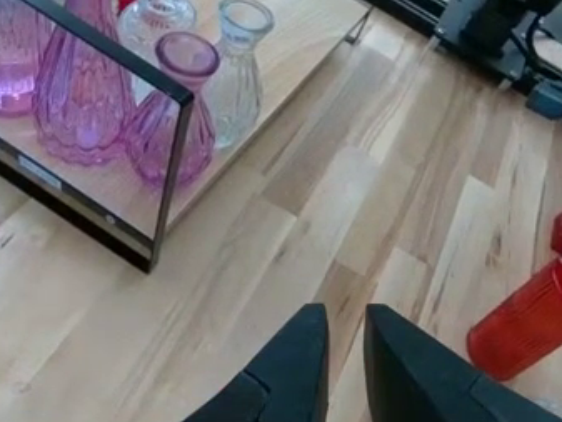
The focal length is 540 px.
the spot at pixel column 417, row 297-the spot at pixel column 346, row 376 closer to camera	The spot at pixel column 346, row 376
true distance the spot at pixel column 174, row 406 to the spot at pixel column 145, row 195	14.4 centimeters
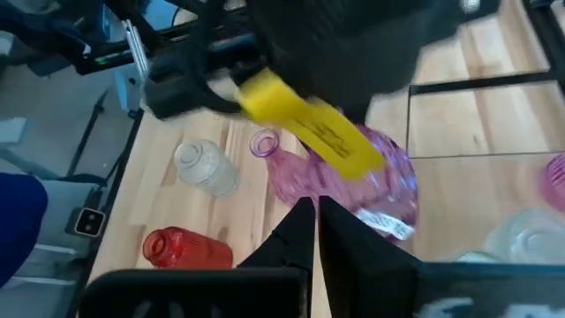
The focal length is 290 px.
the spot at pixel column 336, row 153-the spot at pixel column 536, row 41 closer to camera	The spot at pixel column 336, row 153
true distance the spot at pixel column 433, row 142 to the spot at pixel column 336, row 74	35.9 centimeters
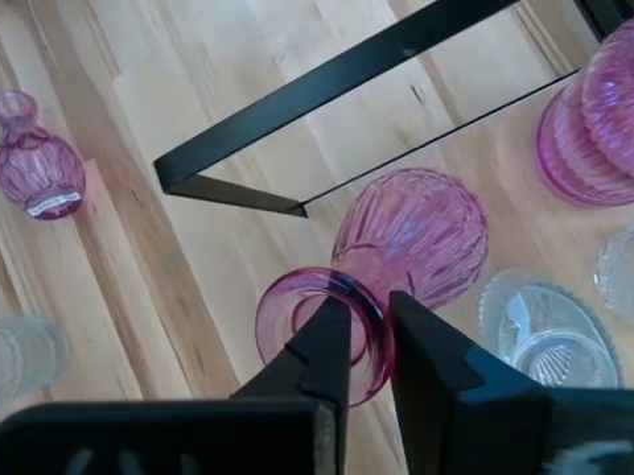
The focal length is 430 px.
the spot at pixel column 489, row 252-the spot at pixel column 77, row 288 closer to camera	The spot at pixel column 489, row 252
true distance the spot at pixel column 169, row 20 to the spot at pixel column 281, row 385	36.3 centimeters
